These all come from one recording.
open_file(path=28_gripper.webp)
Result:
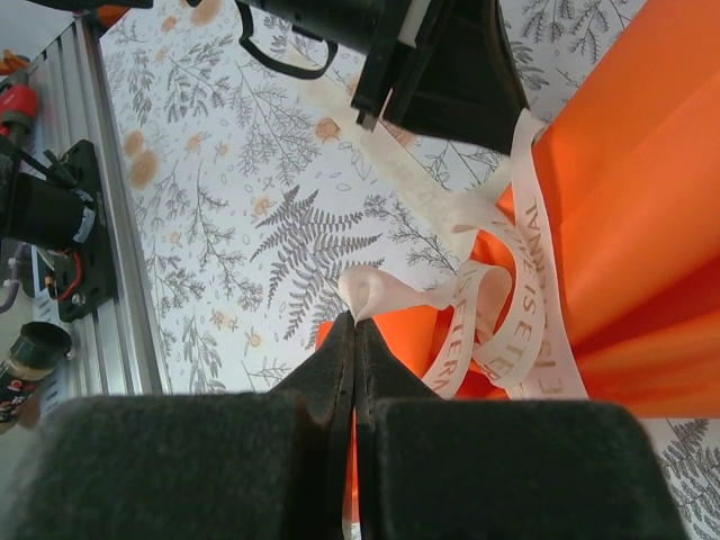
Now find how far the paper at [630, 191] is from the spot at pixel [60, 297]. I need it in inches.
about 18.8 inches

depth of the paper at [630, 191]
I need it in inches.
about 6.8 inches

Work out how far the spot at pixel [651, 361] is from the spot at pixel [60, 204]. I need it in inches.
about 18.8 inches

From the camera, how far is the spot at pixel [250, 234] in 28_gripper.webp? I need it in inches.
about 14.1 inches

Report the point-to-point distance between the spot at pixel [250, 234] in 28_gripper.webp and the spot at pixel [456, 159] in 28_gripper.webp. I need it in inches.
about 6.7 inches

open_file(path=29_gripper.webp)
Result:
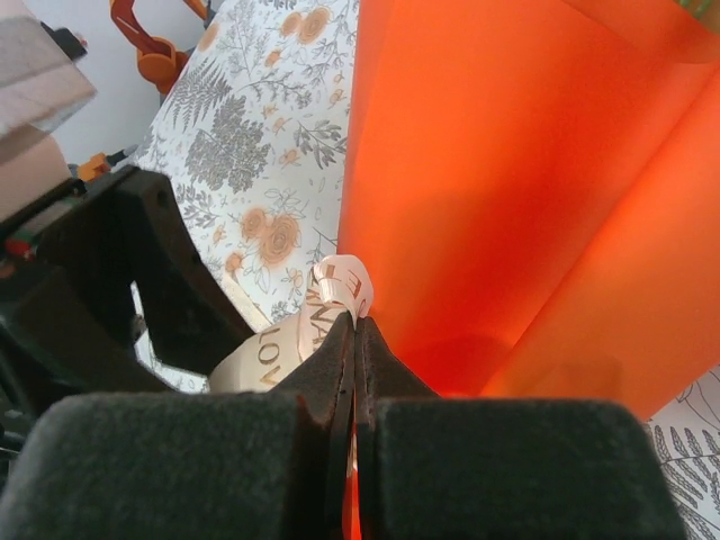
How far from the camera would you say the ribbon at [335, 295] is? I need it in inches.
about 6.0 inches

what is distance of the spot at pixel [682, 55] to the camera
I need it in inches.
about 6.4 inches

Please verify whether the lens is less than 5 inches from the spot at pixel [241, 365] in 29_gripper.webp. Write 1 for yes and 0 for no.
0

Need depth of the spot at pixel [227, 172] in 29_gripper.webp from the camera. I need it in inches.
about 17.4 inches

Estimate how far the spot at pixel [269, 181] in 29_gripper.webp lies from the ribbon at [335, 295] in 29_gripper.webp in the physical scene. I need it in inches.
about 10.5 inches

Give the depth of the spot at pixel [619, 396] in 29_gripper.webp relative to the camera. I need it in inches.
about 5.9 inches

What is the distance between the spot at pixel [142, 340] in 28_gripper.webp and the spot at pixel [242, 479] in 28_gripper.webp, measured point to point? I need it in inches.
about 15.7 inches

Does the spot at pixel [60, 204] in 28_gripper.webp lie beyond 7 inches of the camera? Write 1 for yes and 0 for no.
1

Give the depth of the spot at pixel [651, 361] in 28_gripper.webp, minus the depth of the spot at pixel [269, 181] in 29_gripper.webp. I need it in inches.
-8.8 inches

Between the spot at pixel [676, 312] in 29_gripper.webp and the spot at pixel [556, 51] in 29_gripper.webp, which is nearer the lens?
the spot at pixel [676, 312] in 29_gripper.webp

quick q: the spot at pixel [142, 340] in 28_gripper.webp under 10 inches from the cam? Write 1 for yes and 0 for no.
0

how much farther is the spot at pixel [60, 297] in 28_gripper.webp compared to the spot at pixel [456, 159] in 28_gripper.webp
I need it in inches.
about 5.2 inches

